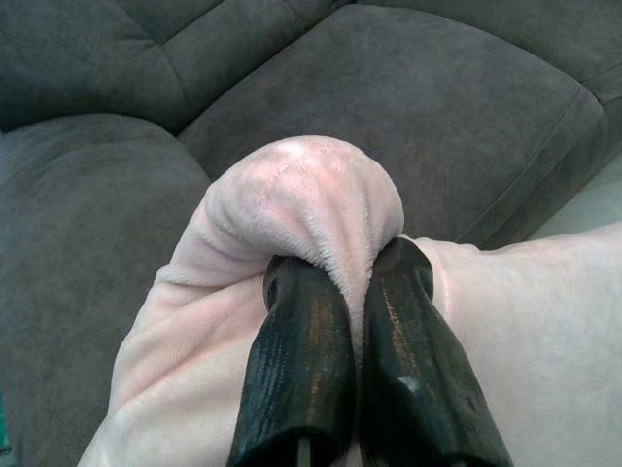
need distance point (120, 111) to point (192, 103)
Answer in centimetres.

12.2

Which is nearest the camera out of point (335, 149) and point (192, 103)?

point (335, 149)

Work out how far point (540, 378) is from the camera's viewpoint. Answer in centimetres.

14.2

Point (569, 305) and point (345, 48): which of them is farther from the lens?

point (345, 48)

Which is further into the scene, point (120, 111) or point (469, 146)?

point (120, 111)

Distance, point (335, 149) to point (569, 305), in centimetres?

12.8

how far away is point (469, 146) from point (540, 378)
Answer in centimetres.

39.7

